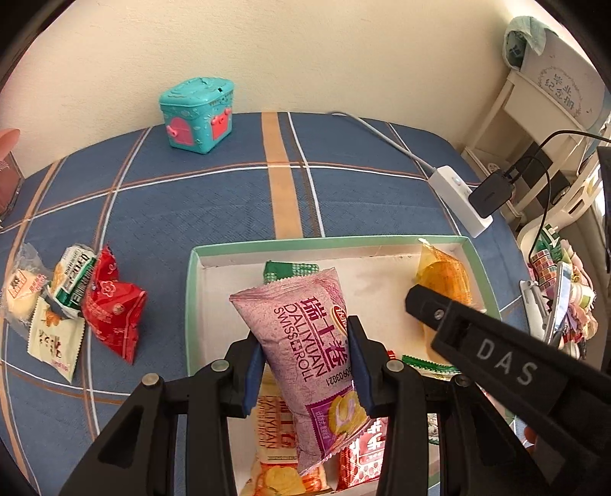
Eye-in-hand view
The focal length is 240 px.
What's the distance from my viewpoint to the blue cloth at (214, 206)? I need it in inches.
The camera is 9 inches from the blue cloth at (214, 206).

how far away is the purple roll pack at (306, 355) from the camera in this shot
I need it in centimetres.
That's 9 centimetres.

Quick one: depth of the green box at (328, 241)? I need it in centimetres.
I'd estimate 19 centimetres.

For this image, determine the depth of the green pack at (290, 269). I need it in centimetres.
Roughly 17 centimetres.

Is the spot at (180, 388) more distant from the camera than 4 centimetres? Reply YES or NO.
YES

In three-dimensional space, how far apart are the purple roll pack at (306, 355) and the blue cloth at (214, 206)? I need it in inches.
Estimated: 7 inches.

